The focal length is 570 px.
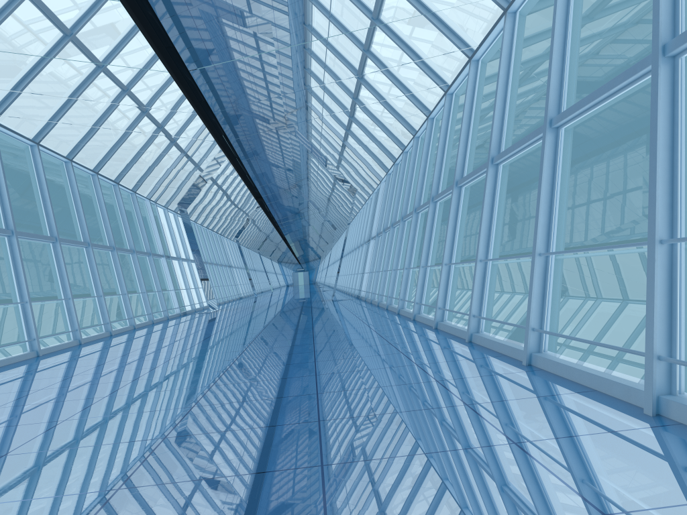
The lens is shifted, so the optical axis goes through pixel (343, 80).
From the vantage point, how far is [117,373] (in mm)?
7045

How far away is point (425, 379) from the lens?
16.1 feet

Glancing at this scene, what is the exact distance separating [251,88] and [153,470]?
5.88 metres

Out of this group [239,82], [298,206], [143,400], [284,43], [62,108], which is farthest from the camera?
[298,206]

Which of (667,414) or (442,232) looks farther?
(442,232)

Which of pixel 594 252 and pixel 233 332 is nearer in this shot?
pixel 233 332

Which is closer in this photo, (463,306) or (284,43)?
(284,43)

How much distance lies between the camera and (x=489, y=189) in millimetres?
7671

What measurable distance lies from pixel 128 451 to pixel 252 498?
1366 mm

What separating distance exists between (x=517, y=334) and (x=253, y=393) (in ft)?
72.1

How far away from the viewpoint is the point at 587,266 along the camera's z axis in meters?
29.5

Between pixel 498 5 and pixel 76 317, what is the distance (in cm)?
1091

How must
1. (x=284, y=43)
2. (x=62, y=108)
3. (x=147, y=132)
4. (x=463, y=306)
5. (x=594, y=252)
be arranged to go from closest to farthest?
1. (x=284, y=43)
2. (x=62, y=108)
3. (x=147, y=132)
4. (x=463, y=306)
5. (x=594, y=252)

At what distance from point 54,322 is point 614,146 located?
33213mm

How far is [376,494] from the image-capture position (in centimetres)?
245

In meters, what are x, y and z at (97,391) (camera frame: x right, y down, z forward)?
(-2.52, 3.18, 5.81)

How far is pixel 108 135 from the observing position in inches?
455

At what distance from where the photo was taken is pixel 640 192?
115 feet

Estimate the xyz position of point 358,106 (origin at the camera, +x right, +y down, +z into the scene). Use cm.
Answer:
(30, 51, 1134)

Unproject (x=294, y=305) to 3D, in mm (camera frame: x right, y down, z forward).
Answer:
(-1879, 8574, 21647)

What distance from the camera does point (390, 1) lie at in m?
7.06

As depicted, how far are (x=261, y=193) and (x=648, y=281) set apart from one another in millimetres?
15260

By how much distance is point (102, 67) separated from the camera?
24.3ft
